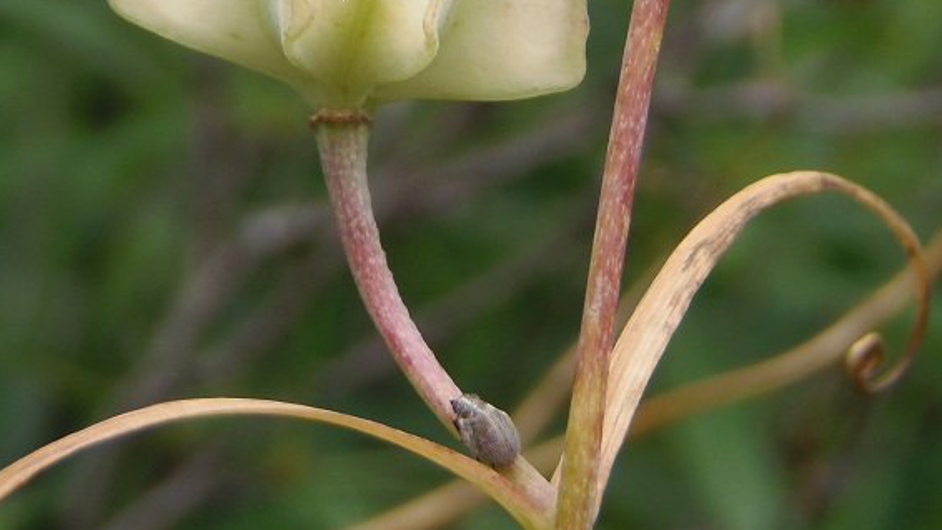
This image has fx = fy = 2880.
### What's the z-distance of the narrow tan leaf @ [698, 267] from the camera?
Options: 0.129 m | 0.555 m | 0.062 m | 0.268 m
0.129 m

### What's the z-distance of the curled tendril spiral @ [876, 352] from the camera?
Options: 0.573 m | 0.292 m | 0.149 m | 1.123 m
0.149 m

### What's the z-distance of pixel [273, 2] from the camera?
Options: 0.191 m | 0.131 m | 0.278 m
0.131 m

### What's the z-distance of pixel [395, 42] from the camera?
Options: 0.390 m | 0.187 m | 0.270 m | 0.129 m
0.129 m

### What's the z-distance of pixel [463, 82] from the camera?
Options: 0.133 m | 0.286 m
0.133 m

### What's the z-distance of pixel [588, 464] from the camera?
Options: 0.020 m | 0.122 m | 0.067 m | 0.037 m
0.122 m

